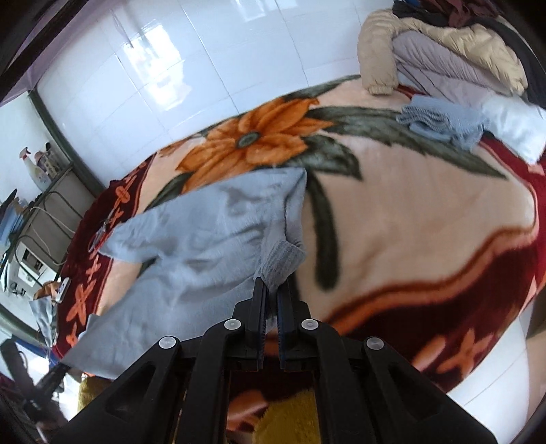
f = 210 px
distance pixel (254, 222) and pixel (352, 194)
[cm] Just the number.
14.1

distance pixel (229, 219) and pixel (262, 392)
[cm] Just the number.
24.3

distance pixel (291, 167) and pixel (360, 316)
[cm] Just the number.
27.0

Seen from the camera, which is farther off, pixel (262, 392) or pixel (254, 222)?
pixel (254, 222)

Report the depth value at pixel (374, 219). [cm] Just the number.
24.6

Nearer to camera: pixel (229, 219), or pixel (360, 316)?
pixel (360, 316)

